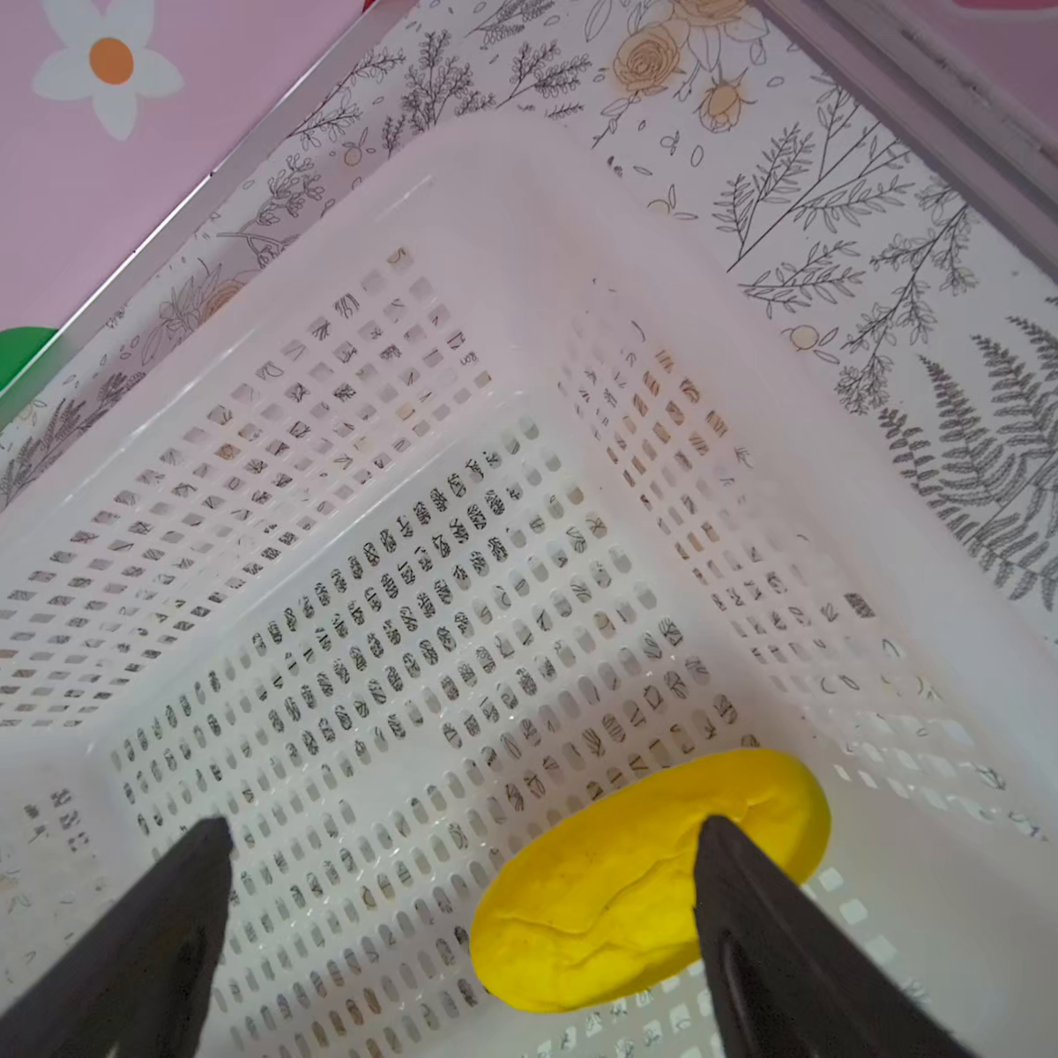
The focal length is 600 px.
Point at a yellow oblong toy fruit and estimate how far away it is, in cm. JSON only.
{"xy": [587, 909], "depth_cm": 18.2}
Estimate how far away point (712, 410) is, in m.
0.15
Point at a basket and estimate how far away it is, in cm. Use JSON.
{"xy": [475, 541], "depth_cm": 25.3}
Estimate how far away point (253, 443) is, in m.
0.20
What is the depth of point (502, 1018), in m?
0.23
